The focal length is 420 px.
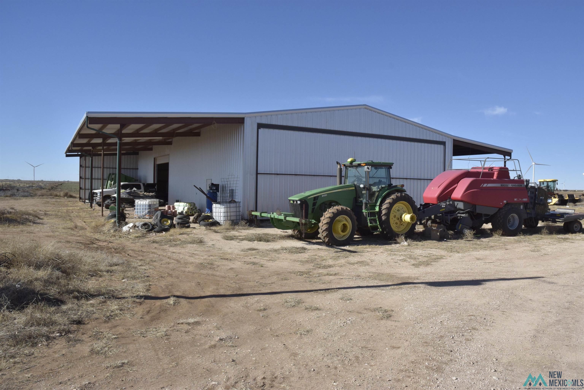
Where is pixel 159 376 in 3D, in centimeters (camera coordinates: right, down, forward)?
(-121, 166, 387)

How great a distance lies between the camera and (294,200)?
11.8 metres

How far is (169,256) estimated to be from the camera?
9.99 metres

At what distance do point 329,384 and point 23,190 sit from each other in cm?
6292

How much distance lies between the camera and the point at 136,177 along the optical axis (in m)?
36.8

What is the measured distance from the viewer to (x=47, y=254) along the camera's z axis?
7.50 metres

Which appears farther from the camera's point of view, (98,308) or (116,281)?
(116,281)

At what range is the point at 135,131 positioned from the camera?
2198cm

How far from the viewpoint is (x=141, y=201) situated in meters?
19.7

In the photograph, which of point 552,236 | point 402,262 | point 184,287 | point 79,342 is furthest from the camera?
point 552,236

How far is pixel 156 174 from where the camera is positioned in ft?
102

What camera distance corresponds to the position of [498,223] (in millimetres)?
14148

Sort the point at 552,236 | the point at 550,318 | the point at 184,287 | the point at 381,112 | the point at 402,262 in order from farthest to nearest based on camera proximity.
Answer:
the point at 381,112 > the point at 552,236 > the point at 402,262 > the point at 184,287 > the point at 550,318

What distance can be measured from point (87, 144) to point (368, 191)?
871 inches

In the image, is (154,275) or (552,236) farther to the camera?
(552,236)

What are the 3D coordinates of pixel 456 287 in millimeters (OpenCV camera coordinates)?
(2812, 1569, 7195)

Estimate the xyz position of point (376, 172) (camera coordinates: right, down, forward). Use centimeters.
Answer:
(249, -66, 1239)

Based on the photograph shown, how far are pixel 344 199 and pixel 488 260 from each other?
4146 mm

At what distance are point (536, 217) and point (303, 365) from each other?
557 inches

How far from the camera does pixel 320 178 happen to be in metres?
19.3

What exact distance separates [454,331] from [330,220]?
20.7 ft

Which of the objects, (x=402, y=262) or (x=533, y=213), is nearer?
(x=402, y=262)

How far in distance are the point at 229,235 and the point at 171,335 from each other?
8927 millimetres
